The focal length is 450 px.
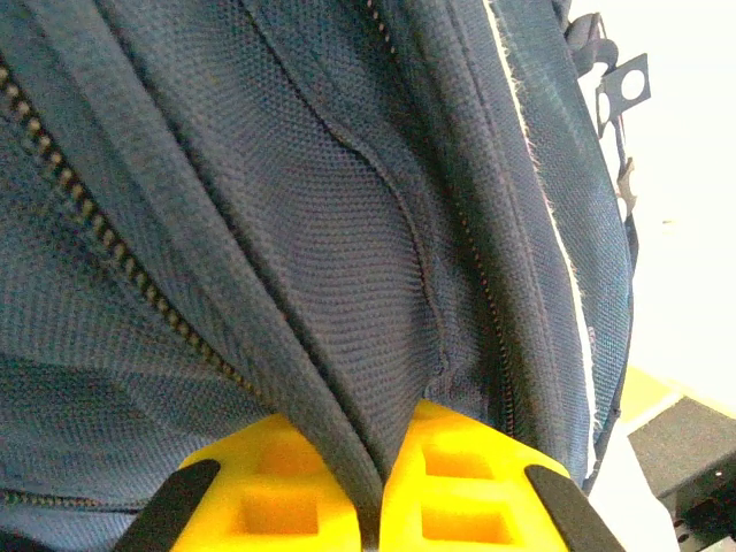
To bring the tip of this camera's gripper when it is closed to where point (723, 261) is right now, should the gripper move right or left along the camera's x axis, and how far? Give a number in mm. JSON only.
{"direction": "right", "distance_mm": 553}

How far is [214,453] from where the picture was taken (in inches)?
2.61

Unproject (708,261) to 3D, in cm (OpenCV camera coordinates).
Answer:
(54.2, -2.0, 70.5)

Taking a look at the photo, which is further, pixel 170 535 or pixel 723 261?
pixel 723 261

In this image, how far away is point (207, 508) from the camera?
0.178 ft

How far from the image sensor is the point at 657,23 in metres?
0.45

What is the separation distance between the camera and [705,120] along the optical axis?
0.55 meters

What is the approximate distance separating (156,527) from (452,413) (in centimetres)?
4.9

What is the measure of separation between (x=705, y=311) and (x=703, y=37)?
1.358 ft

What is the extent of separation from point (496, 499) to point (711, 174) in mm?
771

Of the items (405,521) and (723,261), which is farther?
(723,261)

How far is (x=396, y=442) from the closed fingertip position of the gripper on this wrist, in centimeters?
2.8

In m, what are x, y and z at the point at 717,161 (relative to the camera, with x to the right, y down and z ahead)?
(0.479, -0.153, 0.608)

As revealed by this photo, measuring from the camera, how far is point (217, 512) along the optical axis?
0.05 meters

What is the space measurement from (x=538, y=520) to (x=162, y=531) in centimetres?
4.3

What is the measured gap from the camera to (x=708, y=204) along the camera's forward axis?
0.71 metres

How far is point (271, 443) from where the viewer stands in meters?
0.07

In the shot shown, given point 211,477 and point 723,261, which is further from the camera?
point 723,261

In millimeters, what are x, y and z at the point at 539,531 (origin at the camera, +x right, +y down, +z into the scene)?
(20, 29, 51)

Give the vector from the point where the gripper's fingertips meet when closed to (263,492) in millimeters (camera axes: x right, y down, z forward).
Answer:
(-14, -1, -37)

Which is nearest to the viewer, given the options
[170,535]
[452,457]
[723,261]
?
[170,535]

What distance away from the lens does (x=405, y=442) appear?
6.9 centimetres

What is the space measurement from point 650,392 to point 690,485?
4.6 cm

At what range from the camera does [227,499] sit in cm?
5.6

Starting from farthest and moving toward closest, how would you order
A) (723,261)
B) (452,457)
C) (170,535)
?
(723,261) > (452,457) > (170,535)
